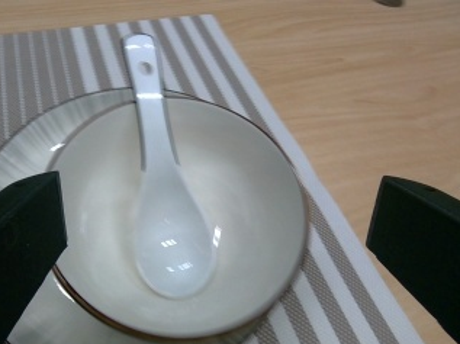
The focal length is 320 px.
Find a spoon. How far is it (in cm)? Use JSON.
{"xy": [174, 250], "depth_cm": 16.1}
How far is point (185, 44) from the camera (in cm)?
31.4
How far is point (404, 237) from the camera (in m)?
0.079
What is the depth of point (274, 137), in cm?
25.9
